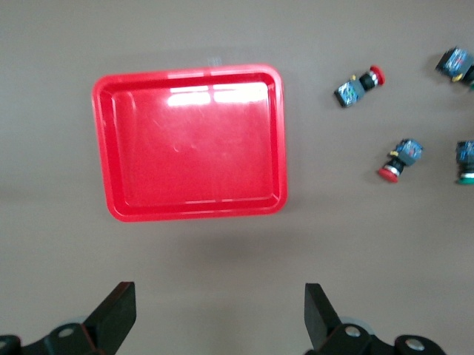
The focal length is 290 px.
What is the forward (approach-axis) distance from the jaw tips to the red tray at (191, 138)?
376 mm
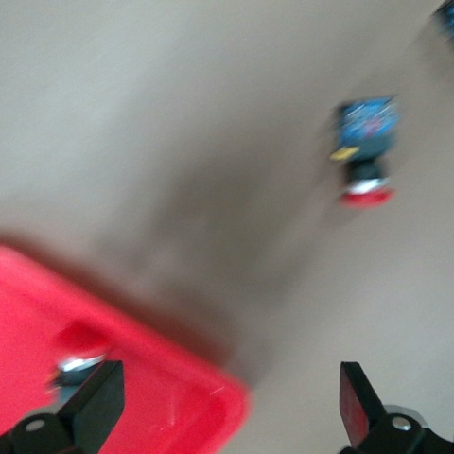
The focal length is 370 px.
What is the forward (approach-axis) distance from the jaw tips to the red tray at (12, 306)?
99 mm
